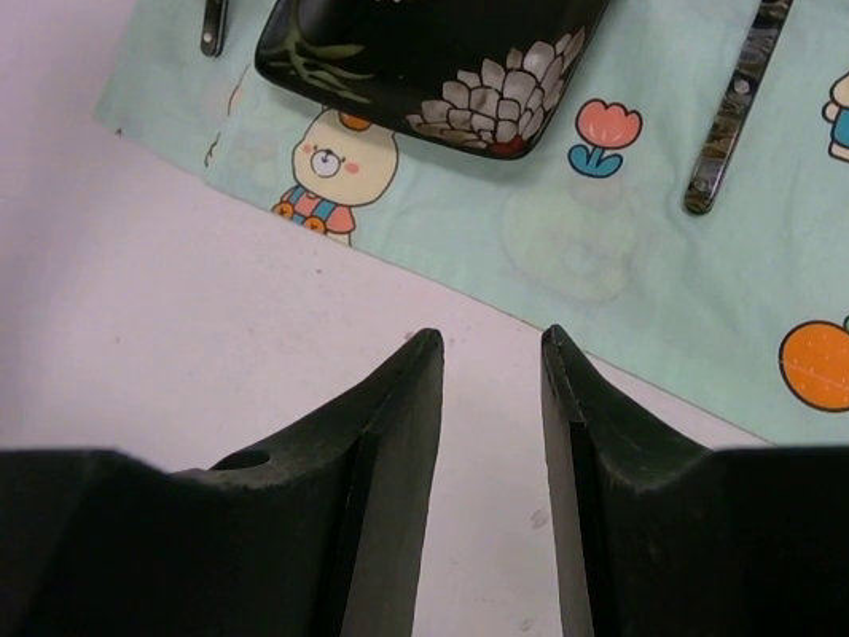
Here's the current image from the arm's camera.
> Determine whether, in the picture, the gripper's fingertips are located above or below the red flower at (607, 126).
below
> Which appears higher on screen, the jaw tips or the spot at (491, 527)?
the jaw tips
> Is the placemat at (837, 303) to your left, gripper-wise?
nope
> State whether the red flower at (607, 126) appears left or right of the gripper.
right
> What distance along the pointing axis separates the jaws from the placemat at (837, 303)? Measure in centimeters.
6.4
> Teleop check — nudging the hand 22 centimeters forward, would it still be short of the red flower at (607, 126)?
nope
